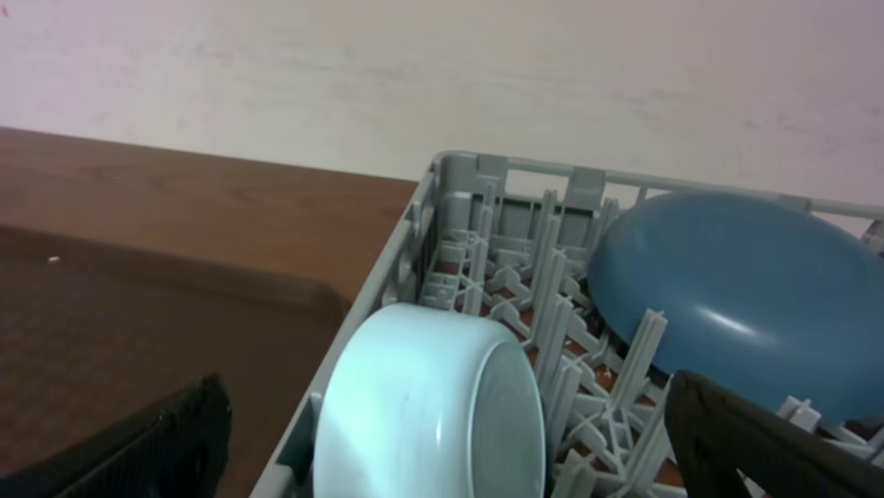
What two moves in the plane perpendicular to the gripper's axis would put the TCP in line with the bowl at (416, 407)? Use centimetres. left by 0.7, down by 3.7
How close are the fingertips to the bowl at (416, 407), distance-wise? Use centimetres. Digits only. 5.5
